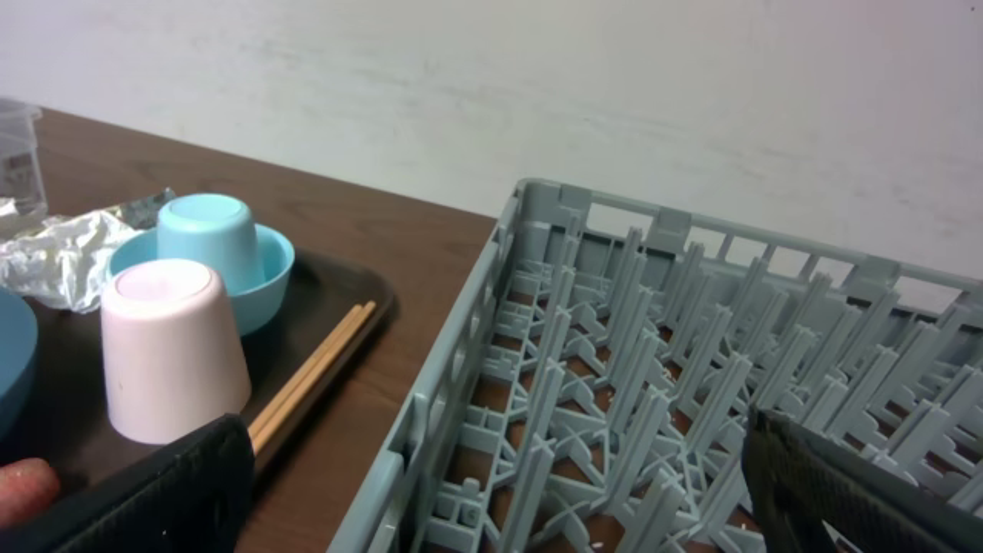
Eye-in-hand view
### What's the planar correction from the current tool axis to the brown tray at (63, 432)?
left 23.2 cm, down 11.9 cm

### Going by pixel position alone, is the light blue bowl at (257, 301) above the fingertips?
yes

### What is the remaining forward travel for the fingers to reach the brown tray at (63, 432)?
about 13.6 cm

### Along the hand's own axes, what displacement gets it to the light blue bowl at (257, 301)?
left 15.8 cm, down 8.6 cm, forward 22.7 cm

